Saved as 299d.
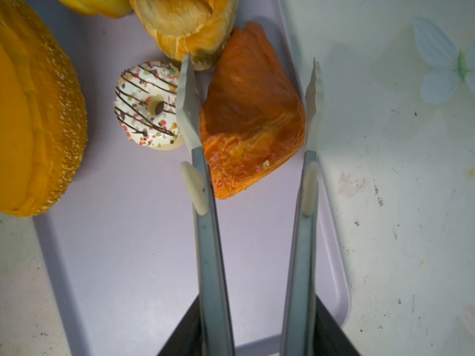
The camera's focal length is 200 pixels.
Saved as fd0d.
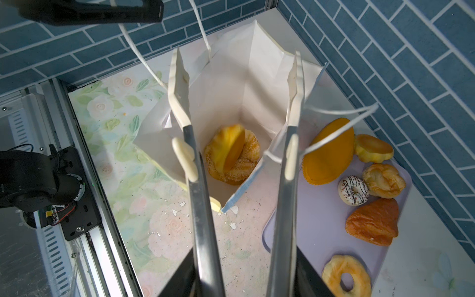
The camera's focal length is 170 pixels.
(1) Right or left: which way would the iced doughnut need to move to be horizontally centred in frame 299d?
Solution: right
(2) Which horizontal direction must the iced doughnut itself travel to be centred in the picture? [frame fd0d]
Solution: left
